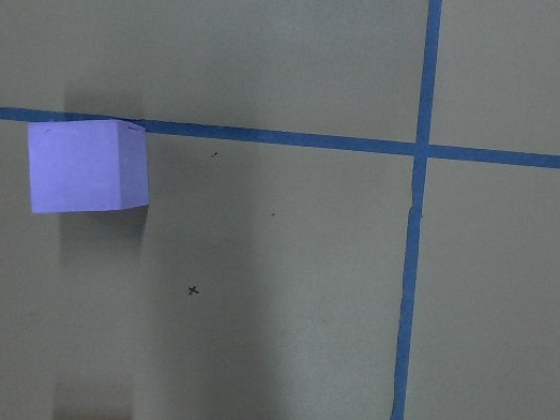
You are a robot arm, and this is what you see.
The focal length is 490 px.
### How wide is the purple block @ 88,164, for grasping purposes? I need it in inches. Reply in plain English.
The true width of the purple block @ 88,164 is 3.1 inches.

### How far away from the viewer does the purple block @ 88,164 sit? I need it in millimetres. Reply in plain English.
From where the picture was taken, the purple block @ 88,164 is about 327 millimetres away.

